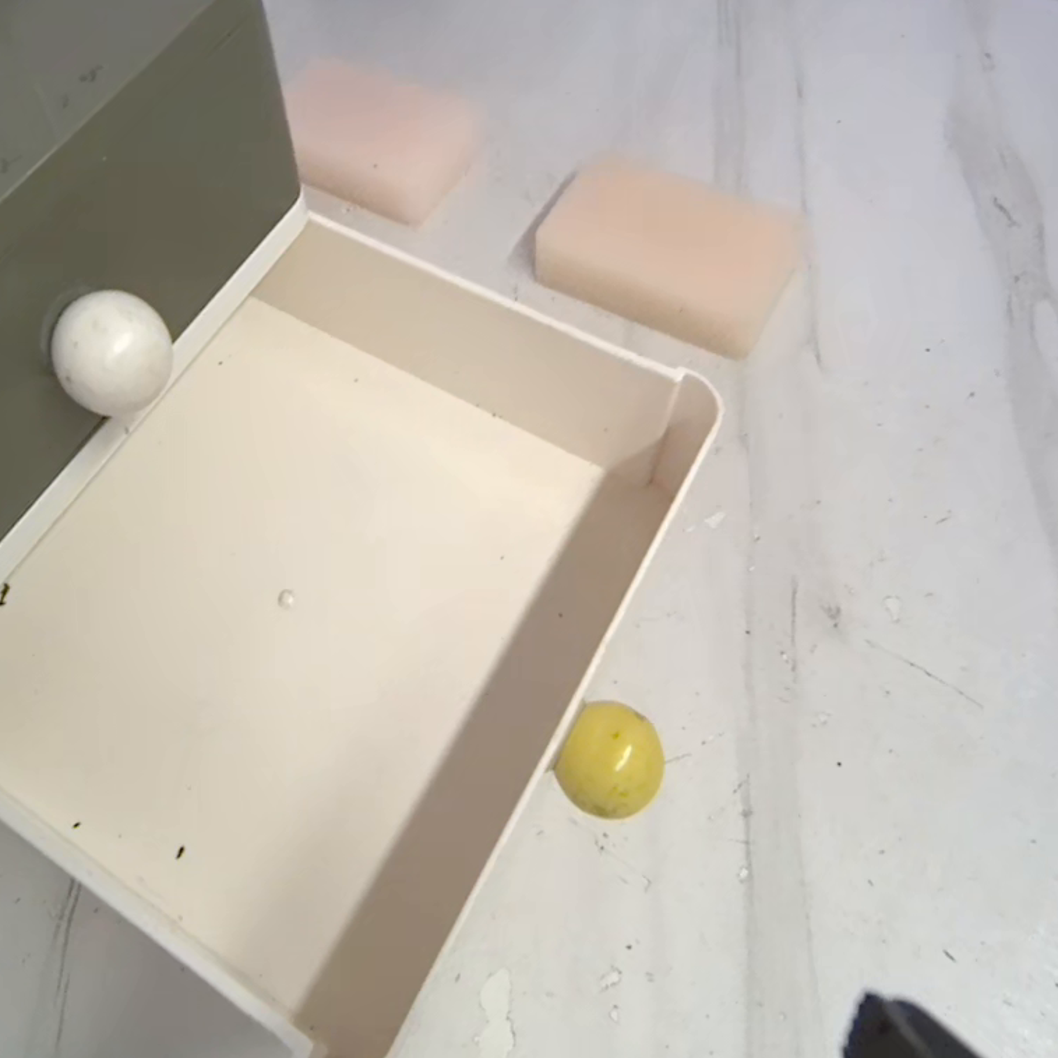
<question>Estimate the white ball knob's real width, not how big it looks in the image.</question>
<answer>1.1 inches</answer>
<question>What's the camera's distance to the white ball knob?</question>
<answer>8.9 inches</answer>
